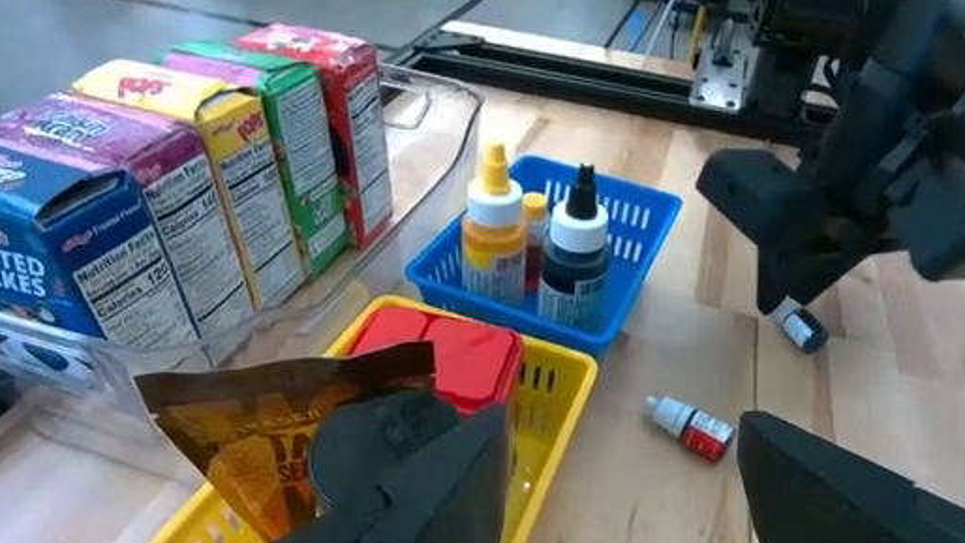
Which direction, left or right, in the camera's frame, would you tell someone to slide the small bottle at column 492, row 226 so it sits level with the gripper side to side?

Right

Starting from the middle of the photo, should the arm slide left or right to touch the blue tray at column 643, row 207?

Right

